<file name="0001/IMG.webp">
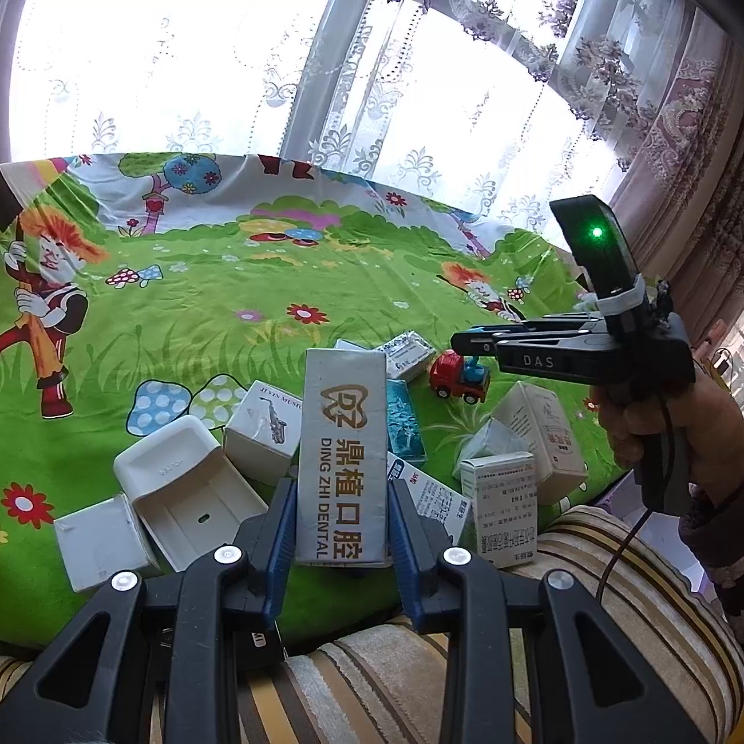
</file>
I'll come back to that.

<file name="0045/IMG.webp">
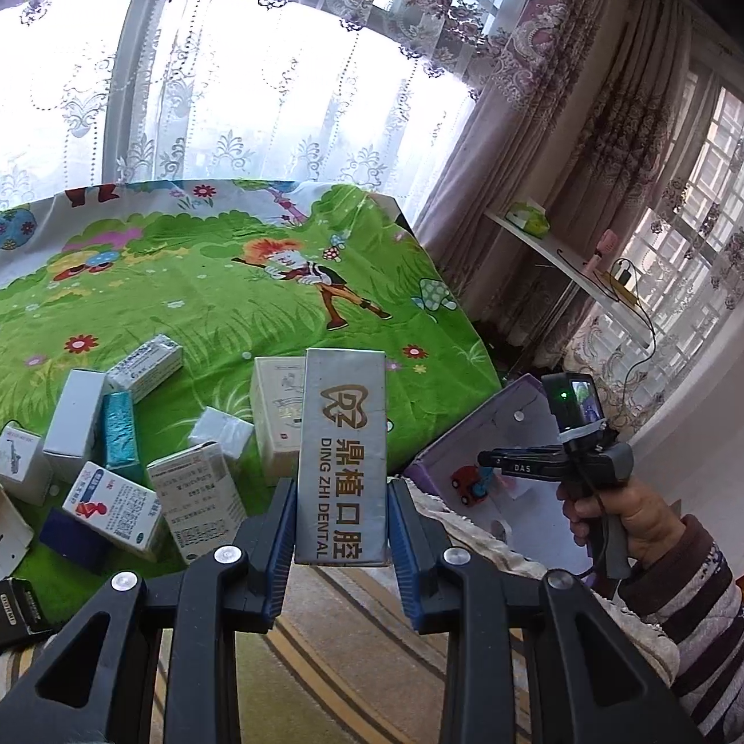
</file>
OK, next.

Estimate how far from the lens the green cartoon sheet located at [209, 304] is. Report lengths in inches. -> About 15.7 inches.
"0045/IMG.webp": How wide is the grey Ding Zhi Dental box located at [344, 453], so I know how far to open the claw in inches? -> About 1.1 inches, judging by the image.
